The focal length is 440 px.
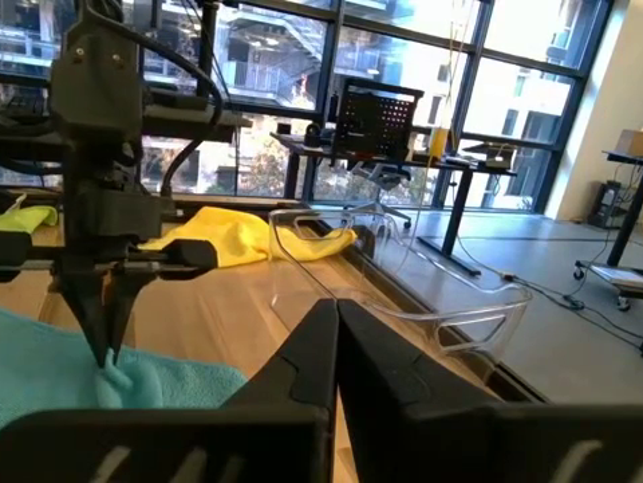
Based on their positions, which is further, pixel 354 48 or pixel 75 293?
pixel 354 48

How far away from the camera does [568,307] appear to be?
301.1 cm

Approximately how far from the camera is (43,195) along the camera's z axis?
25.38 inches

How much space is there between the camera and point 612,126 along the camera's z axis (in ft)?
14.19

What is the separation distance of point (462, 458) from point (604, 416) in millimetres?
13

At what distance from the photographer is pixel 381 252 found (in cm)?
73.2

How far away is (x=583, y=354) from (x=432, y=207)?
1.88 meters

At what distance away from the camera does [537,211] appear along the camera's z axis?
480.3 centimetres

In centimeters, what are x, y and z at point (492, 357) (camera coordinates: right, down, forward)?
(17.8, 12.1, 46.6)

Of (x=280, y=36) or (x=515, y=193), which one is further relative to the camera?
(x=515, y=193)

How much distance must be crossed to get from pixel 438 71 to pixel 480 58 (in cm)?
42.9

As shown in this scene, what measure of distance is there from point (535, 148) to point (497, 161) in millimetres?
1998

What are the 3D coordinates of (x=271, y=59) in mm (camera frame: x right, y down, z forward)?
(-350, -1253, 2987)

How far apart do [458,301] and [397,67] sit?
3.22 meters

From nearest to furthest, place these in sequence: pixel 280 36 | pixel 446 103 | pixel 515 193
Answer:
pixel 280 36 → pixel 446 103 → pixel 515 193

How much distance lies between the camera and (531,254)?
3800 millimetres

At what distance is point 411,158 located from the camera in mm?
2626

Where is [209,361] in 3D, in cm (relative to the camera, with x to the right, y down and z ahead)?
(-10.0, 10.7, 38.3)

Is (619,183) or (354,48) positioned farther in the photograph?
(619,183)

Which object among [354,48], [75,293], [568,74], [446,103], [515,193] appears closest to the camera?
[75,293]

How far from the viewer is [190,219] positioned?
0.72 meters

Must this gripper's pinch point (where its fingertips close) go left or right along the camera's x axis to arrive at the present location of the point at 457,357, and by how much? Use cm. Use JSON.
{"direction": "right", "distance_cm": 13.7}

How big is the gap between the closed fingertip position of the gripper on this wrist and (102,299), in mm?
269

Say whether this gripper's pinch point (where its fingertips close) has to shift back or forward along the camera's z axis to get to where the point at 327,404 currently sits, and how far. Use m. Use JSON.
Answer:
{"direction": "back", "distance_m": 0.049}

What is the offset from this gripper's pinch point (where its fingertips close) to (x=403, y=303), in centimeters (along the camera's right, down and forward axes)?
(9.9, 6.0, 44.6)

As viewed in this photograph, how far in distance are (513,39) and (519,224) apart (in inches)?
70.82

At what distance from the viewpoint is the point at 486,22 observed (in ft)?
11.77
